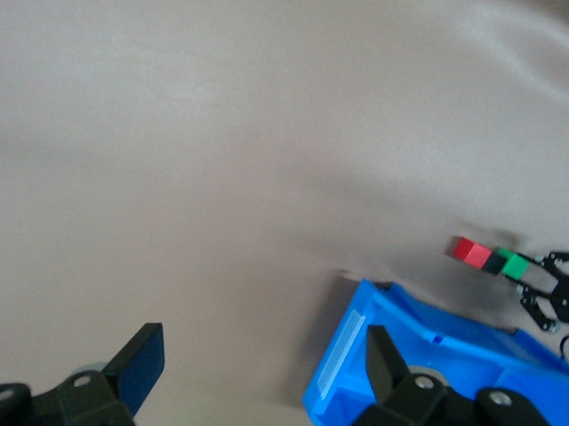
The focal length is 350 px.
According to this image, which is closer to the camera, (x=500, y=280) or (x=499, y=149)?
(x=499, y=149)

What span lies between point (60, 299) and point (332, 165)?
477 mm

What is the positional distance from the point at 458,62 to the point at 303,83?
226 millimetres

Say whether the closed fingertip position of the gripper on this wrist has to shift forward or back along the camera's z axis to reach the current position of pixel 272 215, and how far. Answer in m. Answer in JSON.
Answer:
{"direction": "forward", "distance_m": 0.369}

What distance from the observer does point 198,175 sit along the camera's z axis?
20.07 inches

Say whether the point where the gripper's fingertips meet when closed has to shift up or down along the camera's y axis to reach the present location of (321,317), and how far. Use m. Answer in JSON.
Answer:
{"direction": "down", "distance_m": 0.109}

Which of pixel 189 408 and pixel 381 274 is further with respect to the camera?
pixel 189 408

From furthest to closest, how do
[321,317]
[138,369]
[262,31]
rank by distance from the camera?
1. [321,317]
2. [262,31]
3. [138,369]

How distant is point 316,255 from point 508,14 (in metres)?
0.442

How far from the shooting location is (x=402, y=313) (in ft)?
1.524

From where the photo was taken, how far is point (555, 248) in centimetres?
57.8

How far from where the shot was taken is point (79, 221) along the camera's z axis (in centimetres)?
51.5

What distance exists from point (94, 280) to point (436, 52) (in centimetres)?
61.8

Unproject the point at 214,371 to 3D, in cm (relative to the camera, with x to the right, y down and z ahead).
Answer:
(-12.6, 27.0, 59.7)

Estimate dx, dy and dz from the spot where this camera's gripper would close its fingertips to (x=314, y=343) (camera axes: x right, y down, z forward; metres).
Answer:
(0.057, 0.157, 0.432)

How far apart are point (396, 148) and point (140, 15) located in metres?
0.399

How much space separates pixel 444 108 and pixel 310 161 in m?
0.214

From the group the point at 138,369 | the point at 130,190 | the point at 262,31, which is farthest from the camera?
the point at 130,190

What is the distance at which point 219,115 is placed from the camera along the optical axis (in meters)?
0.490

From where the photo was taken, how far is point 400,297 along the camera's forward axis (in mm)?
533

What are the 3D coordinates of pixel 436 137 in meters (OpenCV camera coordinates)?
(0.225, -0.120, 0.518)

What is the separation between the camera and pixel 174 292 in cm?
55.4

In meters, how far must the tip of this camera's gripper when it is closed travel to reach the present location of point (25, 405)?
0.093

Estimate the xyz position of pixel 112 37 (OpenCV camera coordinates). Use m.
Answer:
(-0.233, -0.239, 0.455)

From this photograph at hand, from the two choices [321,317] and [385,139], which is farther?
[321,317]

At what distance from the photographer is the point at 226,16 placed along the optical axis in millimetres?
457

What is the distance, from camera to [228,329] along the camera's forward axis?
0.578 meters
